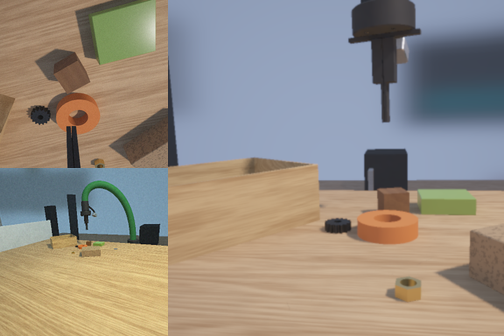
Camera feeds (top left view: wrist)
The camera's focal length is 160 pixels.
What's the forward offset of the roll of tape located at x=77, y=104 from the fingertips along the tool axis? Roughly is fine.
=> 11cm
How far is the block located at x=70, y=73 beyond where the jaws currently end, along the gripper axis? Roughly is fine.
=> 9cm
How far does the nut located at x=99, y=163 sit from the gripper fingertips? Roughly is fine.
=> 24cm
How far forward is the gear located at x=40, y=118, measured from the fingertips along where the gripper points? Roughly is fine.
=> 12cm
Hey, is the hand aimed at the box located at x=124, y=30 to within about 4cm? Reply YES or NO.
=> NO
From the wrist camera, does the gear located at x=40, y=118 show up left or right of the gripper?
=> left
